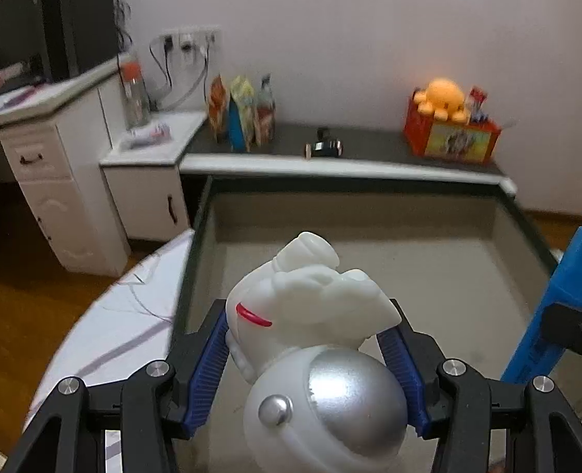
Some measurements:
**camera to the spot at [323, 41] distance pls
Measure in millimeters. No need to be exact. Format: JSON**
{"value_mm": 990}

**Locate an astronaut figurine and estimate the distance from the camera (millimeters). Format: JSON**
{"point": [310, 349], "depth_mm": 74}

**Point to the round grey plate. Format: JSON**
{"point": null}

